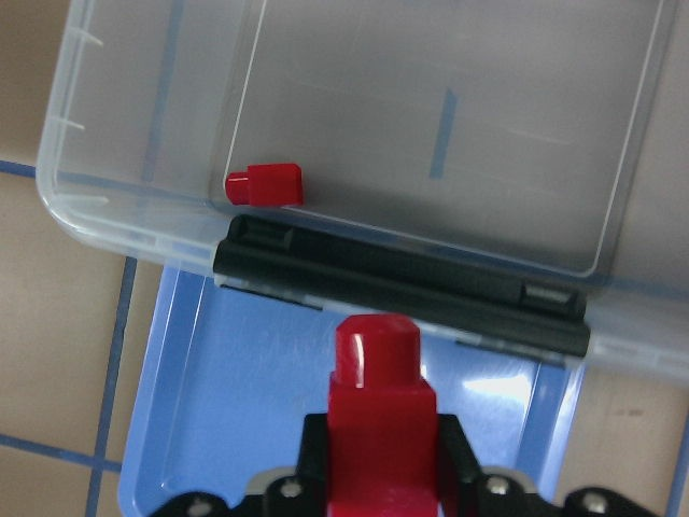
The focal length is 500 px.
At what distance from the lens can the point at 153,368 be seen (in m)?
0.394

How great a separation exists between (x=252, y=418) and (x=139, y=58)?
28.4 cm

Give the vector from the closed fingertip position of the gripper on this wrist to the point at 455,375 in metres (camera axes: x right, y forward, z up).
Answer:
(0.075, 0.245, -0.037)

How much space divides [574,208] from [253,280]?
0.275 metres

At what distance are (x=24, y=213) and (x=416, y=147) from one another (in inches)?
13.28

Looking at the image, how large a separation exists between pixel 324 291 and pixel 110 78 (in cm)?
17.0

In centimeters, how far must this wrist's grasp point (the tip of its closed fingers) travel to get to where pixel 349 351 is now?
3.2

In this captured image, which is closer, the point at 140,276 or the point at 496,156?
the point at 496,156

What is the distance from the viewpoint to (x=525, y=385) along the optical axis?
1.321ft

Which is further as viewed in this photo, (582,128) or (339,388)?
(582,128)

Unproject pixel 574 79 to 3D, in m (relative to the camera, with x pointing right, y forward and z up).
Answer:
(0.177, 0.390, 0.140)

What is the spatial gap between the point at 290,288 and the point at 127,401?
269 mm

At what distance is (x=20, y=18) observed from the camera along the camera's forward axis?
0.419 meters

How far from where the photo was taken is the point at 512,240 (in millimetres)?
397

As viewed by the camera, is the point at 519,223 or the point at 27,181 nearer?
the point at 519,223

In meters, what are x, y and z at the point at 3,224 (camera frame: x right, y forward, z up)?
(-0.298, 0.428, 0.029)

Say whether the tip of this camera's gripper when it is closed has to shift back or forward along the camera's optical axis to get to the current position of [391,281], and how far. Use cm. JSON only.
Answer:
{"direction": "forward", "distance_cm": 7.7}

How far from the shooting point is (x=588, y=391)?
1.314 ft

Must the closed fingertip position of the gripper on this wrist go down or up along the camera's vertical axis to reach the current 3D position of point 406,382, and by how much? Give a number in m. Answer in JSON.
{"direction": "up", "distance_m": 0.020}

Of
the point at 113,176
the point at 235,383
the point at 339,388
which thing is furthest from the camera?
the point at 235,383

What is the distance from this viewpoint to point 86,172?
267mm

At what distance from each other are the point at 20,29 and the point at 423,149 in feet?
1.166

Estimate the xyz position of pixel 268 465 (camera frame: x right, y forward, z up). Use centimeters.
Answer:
(-6.7, 41.8, -17.4)

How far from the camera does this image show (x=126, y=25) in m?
0.281

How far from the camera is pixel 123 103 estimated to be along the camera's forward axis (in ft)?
0.955

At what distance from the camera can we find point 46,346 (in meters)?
0.429

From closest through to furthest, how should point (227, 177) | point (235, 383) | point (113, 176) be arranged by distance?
1. point (113, 176)
2. point (227, 177)
3. point (235, 383)
